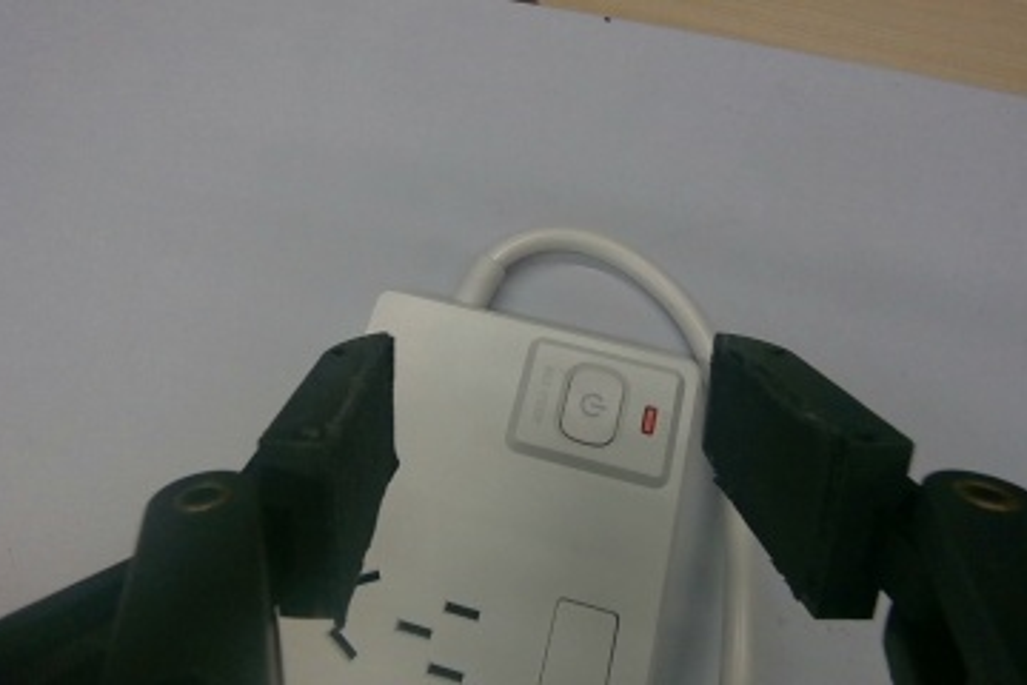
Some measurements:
* **true width of the power button:** 0.013m
* **the small red light distance from lens:** 0.147m
* **true length of the power button:** 0.019m
